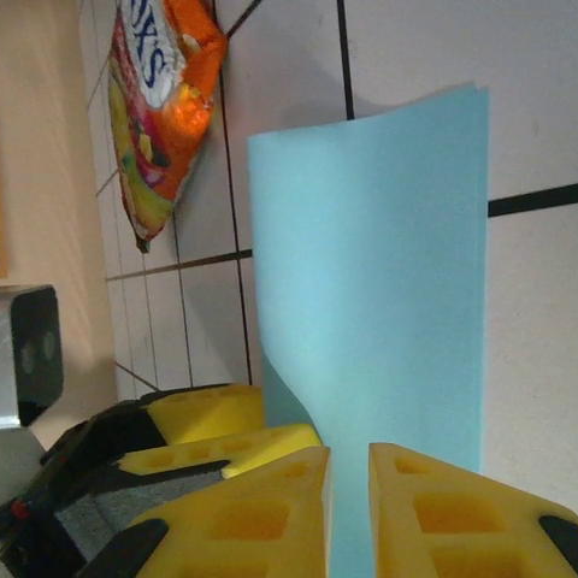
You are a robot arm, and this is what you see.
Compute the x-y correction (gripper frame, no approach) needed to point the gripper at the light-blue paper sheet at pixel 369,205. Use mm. Move 7 mm to the right and 31 mm up.
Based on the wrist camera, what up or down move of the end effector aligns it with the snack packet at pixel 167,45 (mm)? Looks like 78 mm up.
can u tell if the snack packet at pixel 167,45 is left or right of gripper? Left, no doubt.
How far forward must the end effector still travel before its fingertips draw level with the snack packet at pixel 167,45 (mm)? 178 mm.
